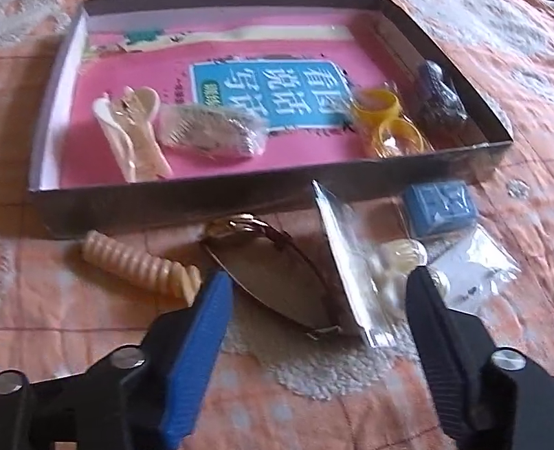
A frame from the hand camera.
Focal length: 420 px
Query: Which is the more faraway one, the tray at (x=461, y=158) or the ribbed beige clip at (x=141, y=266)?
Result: tray
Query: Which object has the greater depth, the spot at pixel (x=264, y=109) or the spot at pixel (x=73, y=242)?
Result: spot at pixel (x=264, y=109)
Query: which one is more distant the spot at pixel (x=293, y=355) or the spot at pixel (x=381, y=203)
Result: spot at pixel (x=381, y=203)
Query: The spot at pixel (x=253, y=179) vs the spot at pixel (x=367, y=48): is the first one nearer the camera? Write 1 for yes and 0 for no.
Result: 1
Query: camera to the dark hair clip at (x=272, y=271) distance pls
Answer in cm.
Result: 22.2
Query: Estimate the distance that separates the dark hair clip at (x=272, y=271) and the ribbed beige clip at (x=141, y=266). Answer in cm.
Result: 6.7
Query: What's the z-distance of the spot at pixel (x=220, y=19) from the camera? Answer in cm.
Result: 35.8
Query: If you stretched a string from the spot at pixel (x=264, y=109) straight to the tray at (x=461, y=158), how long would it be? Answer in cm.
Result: 14.1
